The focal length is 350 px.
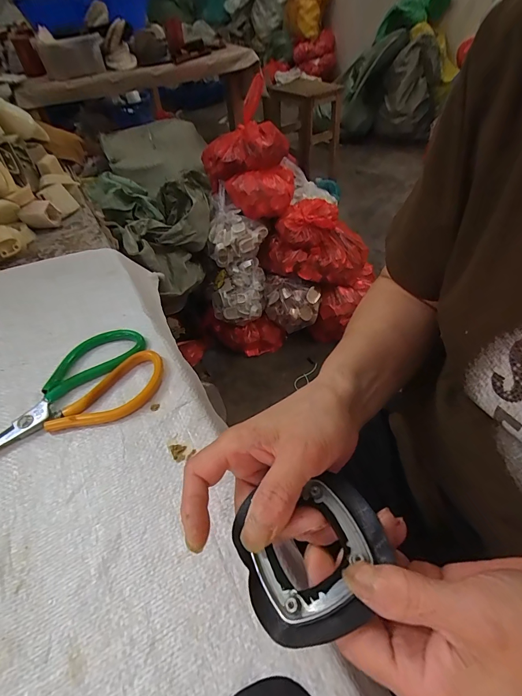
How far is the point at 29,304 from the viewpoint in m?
0.402

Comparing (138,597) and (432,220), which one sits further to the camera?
(432,220)

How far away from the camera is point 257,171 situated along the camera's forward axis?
44.43 inches

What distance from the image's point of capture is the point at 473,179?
216 mm

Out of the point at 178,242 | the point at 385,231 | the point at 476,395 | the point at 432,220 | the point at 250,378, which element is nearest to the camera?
the point at 476,395

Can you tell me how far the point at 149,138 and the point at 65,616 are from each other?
138.3cm

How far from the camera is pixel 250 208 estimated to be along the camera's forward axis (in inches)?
44.10

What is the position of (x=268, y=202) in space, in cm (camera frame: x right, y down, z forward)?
(2.4, -45.3, 109.6)

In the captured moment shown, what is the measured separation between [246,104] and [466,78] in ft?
3.531

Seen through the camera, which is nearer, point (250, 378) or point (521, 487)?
point (521, 487)

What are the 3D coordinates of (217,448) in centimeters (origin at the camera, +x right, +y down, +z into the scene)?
(-2.6, 5.9, 20.7)

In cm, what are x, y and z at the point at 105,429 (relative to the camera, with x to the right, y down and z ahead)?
(-13.2, 6.9, 30.1)

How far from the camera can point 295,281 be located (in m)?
1.197

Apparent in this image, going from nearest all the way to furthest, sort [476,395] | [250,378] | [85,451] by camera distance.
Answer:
[476,395] < [85,451] < [250,378]

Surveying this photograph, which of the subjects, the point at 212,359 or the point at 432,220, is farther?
the point at 212,359

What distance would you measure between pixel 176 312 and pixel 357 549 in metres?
1.182

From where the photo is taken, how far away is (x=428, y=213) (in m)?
0.262

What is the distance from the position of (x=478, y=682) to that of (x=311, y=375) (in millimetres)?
1084

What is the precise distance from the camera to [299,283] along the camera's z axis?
1198mm

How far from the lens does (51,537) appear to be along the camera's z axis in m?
0.249

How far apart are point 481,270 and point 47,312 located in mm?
417

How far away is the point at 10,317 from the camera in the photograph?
39.1 cm

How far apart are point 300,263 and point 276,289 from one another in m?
0.121
